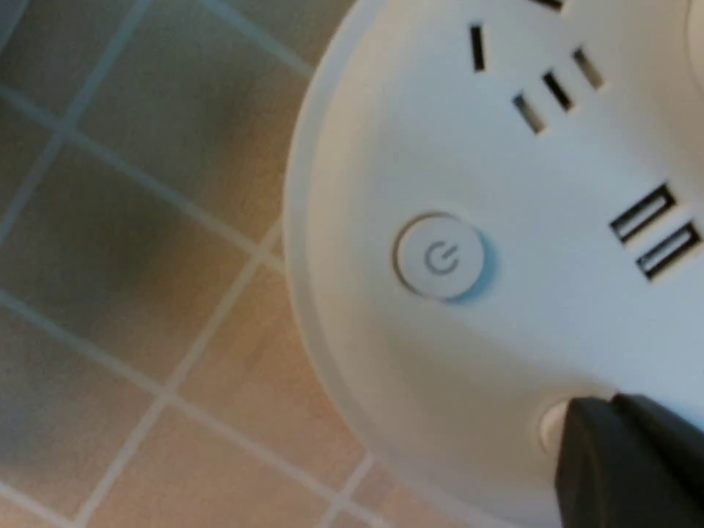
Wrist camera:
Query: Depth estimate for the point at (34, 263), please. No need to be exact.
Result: 14 cm
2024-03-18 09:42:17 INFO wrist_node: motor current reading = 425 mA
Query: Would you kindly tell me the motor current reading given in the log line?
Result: 425 mA
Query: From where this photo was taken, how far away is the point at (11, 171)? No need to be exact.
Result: 14 cm
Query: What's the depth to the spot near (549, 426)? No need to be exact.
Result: 12 cm
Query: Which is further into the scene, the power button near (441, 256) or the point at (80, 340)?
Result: The point at (80, 340)
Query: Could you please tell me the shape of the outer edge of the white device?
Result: Curved, like a circle.
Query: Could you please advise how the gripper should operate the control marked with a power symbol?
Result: Press it gently, straight down.
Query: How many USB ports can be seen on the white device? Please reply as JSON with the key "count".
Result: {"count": 2}
